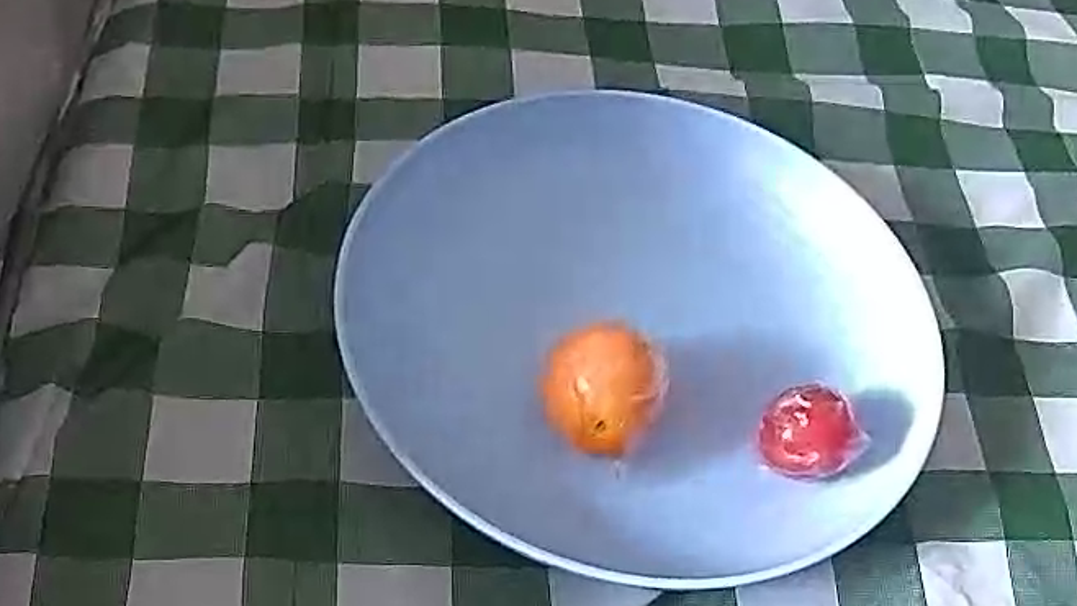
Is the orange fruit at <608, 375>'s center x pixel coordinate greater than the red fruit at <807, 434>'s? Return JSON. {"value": "no"}
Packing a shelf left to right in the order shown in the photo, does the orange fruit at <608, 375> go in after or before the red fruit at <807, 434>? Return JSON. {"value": "before"}
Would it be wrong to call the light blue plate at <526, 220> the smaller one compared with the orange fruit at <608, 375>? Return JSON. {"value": "yes"}
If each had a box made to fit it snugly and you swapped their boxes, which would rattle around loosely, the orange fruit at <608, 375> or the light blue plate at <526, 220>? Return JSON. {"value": "the orange fruit"}
